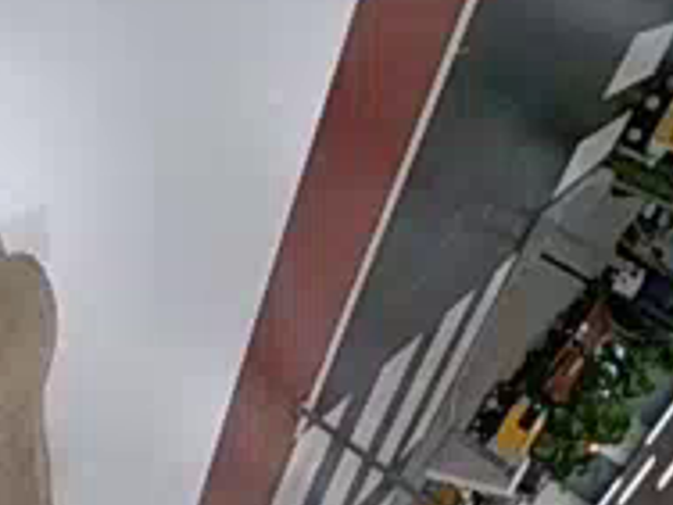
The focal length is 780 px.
1. Which is closer to the camera if you compare the surface at (327, 460) and the surface at (671, 234)? Reply in plain English.
The surface at (327, 460).
2. Depth of the surface at (266, 424) from the viewer? Reply in plain English.
Maybe 11.2ft.
3. Please determine how far apart the surface at (671, 234) and the surface at (141, 216) are. Reply in plain English.
30.1ft
4. Do you think the surface at (356, 23) or the surface at (141, 216) is closer to the camera? Reply in plain English.
It looks like the surface at (141, 216) is nearer.
